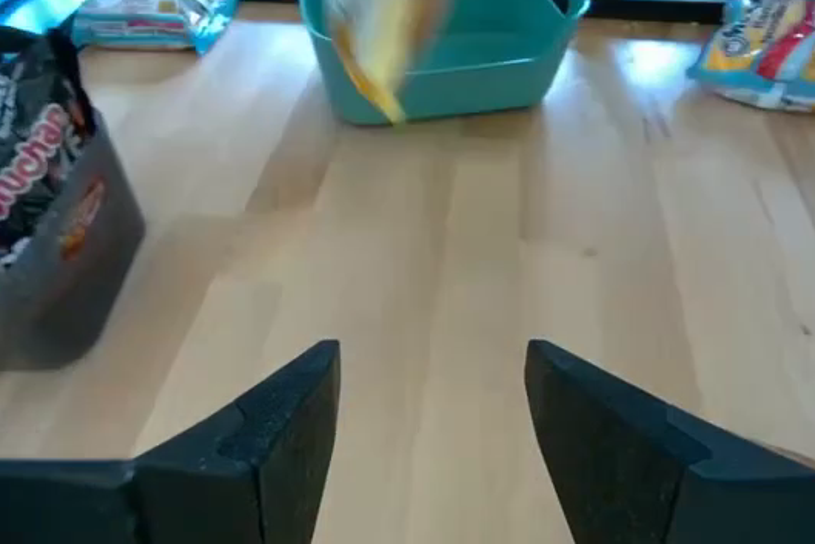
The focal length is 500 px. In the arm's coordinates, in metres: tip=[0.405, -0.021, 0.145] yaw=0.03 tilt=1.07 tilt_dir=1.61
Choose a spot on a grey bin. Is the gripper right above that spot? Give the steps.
Grey bin: at (26, 322)
Where the gripper would land: (412, 536)
Error right in the image ≈ -0.192 m
Error up in the image ≈ 0.087 m
Image right, in the arm's axes = (cos(yaw), sin(yaw)) = (cos(0.03), sin(0.03)) = (1.000, 0.030)
Image up, in the arm's axes = (-sin(yaw), cos(yaw)) = (-0.030, 1.000)
Move = error right * image right + error up * image up = -0.192 * (1.000, 0.030) + 0.087 * (-0.030, 1.000) = (-0.195, 0.081) m
Goal = tip + move = (0.405, -0.021) + (-0.195, 0.081) = (0.210, 0.060) m
Length of the move = sqrt((-0.195)^2 + 0.081^2) = 0.211 m
Lined up (within 0.02 m)? 0.211 >= 0.02, so no
